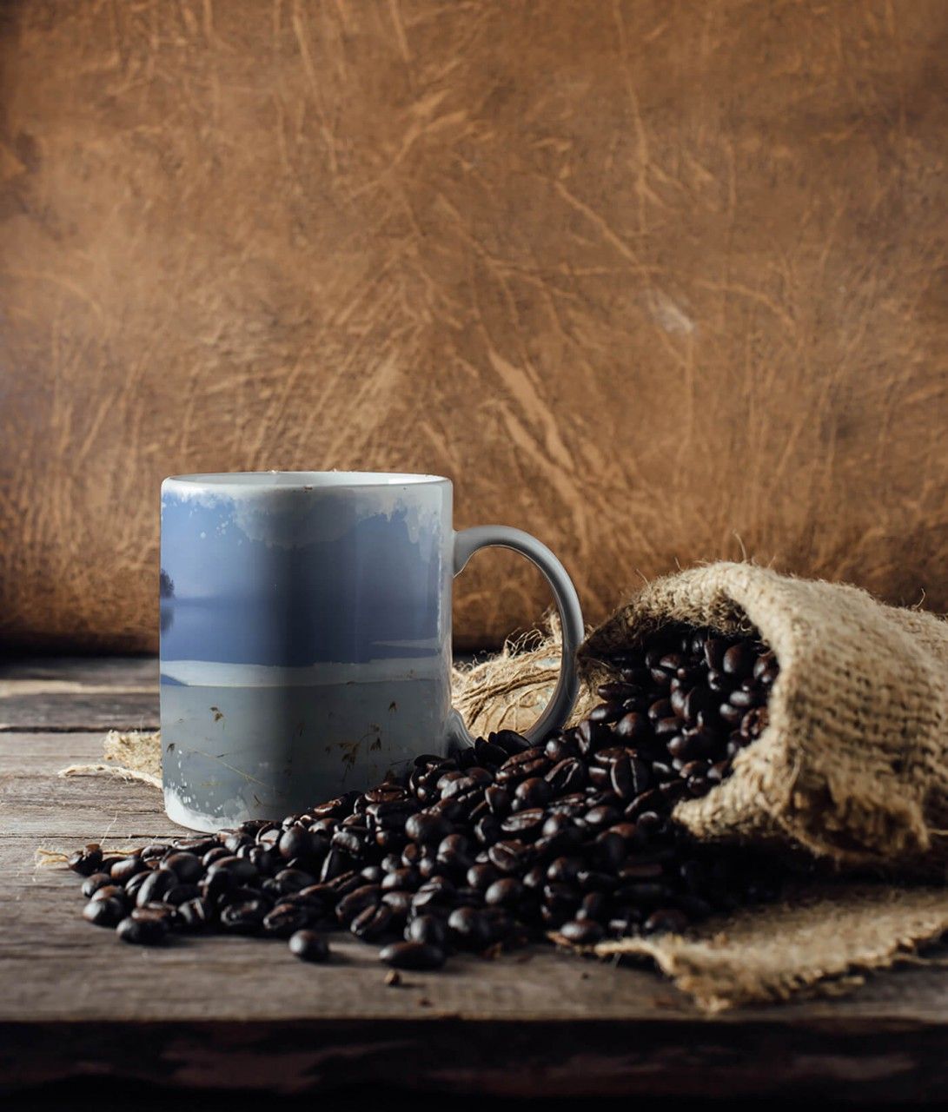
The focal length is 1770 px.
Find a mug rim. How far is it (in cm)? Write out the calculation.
Position in the image: (304, 479)
Endpoints: (163, 479), (448, 479)
Span in the image = 448 - 163 = 285 px
True span ~ 8.7 cm
Depth = focal length * true span / span in the image = 1770 * 8.7 / 285 = 54.0 cm
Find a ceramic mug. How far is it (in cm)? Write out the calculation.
Position in the image: (314, 635)
Endpoints: (163, 751), (498, 525)
Span in the image = sqrt((498 - 163)**2 + (751 - 525)**2) = 404 px
True span ~ 10.8 cm
Depth = focal length * true span / span in the image = 1770 * 10.8 / 404 = 47.3 cm
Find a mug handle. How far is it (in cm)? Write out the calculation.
Position in the image: (566, 618)
Endpoints: (505, 525), (559, 727)
Span in the image = sqrt((559 - 505)**2 + (727 - 525)**2) = 209 px
True span ~ 6.1 cm
Depth = focal length * true span / span in the image = 1770 * 6.1 / 209 = 51.7 cm
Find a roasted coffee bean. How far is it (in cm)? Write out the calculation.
Position in the image: (412, 956)
Endpoints: (379, 953), (443, 957)
Span in the image = sqrt((443 - 379)**2 + (957 - 953)**2) = 64 px
True span ~ 1.5 cm
Depth = focal length * true span / span in the image = 1770 * 1.5 / 64 = 41.5 cm
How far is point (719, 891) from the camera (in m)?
0.42
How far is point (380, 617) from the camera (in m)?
0.47
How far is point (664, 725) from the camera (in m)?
0.45
